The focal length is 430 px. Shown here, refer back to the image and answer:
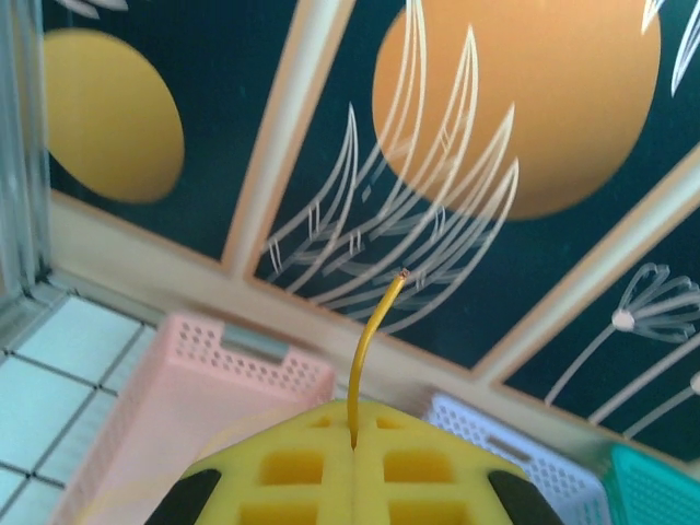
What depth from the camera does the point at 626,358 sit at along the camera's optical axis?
508mm

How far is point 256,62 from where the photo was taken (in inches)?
15.00

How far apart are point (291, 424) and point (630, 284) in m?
0.479

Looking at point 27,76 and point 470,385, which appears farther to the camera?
point 470,385

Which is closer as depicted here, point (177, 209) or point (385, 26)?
point (385, 26)

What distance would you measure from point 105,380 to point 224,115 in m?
0.324

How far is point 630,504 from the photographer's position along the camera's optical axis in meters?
0.554

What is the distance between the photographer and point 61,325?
513mm

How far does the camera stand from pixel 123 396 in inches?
15.94

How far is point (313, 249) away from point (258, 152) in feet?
0.405

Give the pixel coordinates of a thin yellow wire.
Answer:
(366, 339)

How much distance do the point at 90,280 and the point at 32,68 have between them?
27.3 centimetres

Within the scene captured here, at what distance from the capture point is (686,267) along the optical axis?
425 millimetres

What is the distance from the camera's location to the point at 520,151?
0.387 m

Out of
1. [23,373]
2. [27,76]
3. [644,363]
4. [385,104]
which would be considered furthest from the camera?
[644,363]

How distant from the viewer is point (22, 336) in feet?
1.602

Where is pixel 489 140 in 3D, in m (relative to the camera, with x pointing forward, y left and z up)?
(0.386, -0.127, 0.111)

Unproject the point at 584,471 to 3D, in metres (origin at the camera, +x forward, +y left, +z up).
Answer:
(0.558, -0.308, -0.269)
